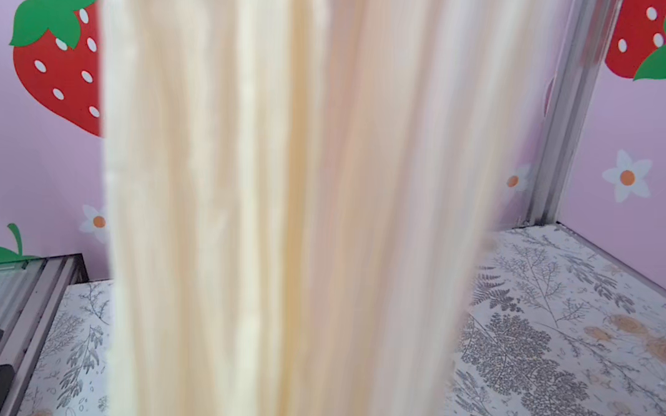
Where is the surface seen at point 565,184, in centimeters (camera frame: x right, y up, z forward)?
(33.2, 3.1, 73.3)

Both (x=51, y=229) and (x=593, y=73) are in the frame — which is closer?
(x=51, y=229)

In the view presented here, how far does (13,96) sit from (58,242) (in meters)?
0.209

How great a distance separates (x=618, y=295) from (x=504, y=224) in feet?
0.715

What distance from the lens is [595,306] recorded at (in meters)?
0.553

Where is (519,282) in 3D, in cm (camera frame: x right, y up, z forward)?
(21.7, -8.6, 58.4)

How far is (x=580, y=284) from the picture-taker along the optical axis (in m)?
0.589

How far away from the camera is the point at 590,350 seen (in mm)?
493

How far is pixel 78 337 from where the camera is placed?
0.432 m

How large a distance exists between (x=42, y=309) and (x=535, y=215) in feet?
2.444

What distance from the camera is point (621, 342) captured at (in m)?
0.509

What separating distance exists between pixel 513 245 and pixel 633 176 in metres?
0.155

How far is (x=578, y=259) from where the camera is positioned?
63.5 centimetres

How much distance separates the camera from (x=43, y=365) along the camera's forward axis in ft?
1.295

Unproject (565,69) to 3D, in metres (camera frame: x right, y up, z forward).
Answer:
(0.305, 0.178, 0.677)

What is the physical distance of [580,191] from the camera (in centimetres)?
71.3

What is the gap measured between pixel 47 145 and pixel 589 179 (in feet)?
2.487

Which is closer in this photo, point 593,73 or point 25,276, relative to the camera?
point 25,276

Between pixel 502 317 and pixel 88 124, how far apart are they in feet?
1.806

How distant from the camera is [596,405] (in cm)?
43.4
